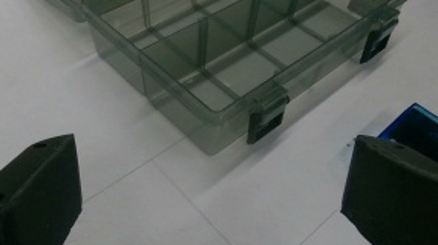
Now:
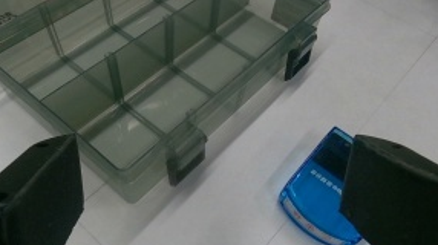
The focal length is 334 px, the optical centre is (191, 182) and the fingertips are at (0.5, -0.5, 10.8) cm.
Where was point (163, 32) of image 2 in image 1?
[249, 7]
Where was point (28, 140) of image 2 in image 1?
[116, 94]
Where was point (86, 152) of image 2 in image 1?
[183, 99]
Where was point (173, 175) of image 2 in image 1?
[254, 132]
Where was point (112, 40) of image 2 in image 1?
[194, 17]
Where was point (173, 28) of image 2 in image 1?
[259, 4]
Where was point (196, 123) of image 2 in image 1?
[281, 83]
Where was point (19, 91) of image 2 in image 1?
[121, 43]
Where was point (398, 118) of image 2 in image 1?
out of view
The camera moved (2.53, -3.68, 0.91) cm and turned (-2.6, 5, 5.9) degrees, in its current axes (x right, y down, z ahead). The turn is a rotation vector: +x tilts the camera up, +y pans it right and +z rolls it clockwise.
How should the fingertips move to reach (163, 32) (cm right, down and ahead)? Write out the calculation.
Same point in image 1: (249, 7)
Lens distortion: small
Corrected for the turn = (249, 7) rotated by (2.6, -5, -5.9) degrees = (201, -15)
Parallax in y = -15 - 32 = -47 px
Pixels from centre = -15 - 182 = -197 px
Depth = (focal length · move down - pixels from centre · move ahead) / parallax = (334 · (-3.68) - (-197) · 0.91) / (-47) = (-1229.12 - (-179.27)) / (-47) = -1049.85 / (-47) = 22.3 cm
Right of the camera = (x - centre x) · depth / focal length = (163 - 191) · 22.3 / 334 = -1.9 cm
Down from the camera = (y - centre y) · depth / focal length = (32 - 182) · 22.3 / 334 = -10.0 cm
Offset = (right, down, depth) - fingertips = (-1.9, -10.0, 22.3) - (0.5, -0.5, 10.8) = (-2.4, -9.5, 11.5) cm
Between the fingers? no
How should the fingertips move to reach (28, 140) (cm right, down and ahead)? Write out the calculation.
Same point in image 1: (116, 94)
Lens distortion: small
Corrected for the turn = (116, 94) rotated by (2.6, -5, -5.9) degrees = (74, 85)
Parallax in y = 85 - 140 = -55 px
Pixels from centre = 85 - 182 = -97 px
Depth = (focal length · move down - pixels from centre · move ahead) / parallax = (334 · (-3.68) - (-97) · 0.91) / (-55) = (-1229.12 - (-88.27)) / (-55) = -1140.85 / (-55) = 20.7 cm
Right of the camera = (x - centre x) · depth / focal length = (28 - 191) · 20.7 / 334 = -10.1 cm
Down from the camera = (y - centre y) · depth / focal length = (140 - 182) · 20.7 / 334 = -2.6 cm
Offset = (right, down, depth) - fingertips = (-10.1, -2.6, 20.7) - (0.5, -0.5, 10.8) = (-10.6, -2.1, 9.9) cm
Between the fingers? no
